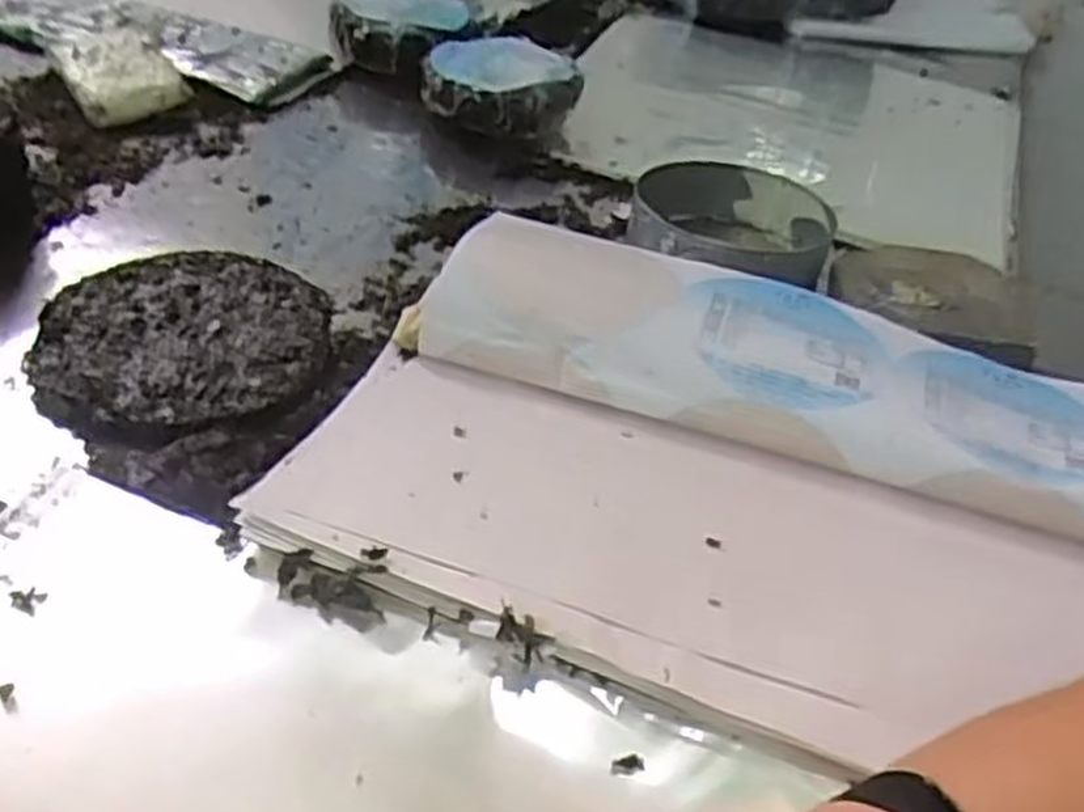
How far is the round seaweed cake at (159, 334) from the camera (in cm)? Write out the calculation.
Edges: (29, 385), (332, 301)
Real span ~ 21.9 cm
Apparent span = sqrt((332 - 29)**2 + (385 - 301)**2) = 314 px
Focal length ~ 1000 px
Depth = focal length * real span / apparent span = 1000 * 21.9 / 314 = 69.7 cm
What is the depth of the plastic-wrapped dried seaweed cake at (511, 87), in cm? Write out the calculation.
Edges: (421, 79), (582, 90)
Real span ~ 17.4 cm
Apparent span = sqrt((582 - 421)**2 + (90 - 79)**2) = 161 px
Depth = focal length * real span / apparent span = 1000 * 17.4 / 161 = 108.1 cm
